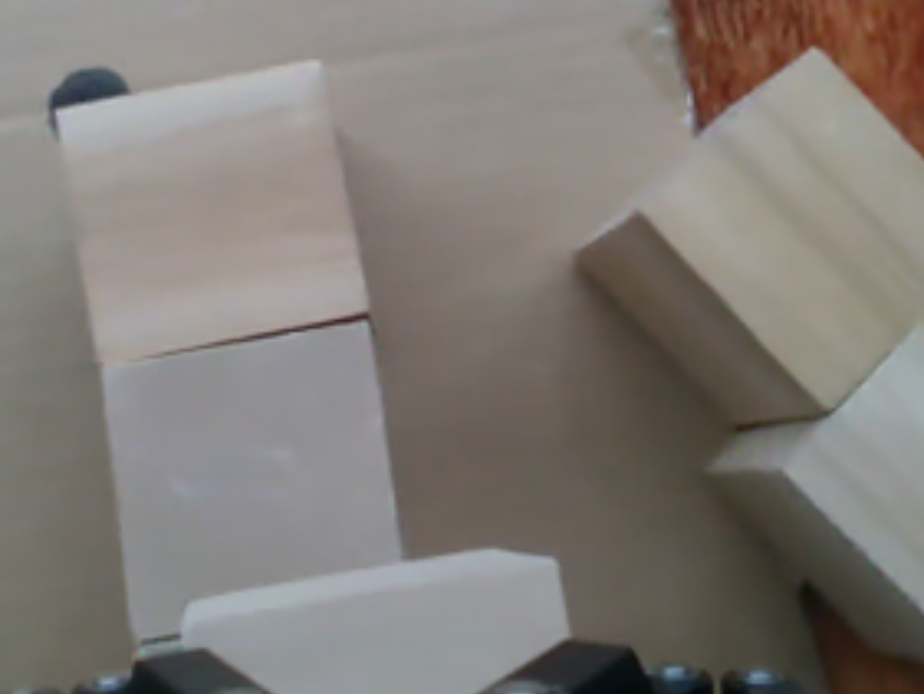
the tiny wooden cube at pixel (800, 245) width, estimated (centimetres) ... 7.6
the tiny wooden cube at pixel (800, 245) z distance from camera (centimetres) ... 32.8
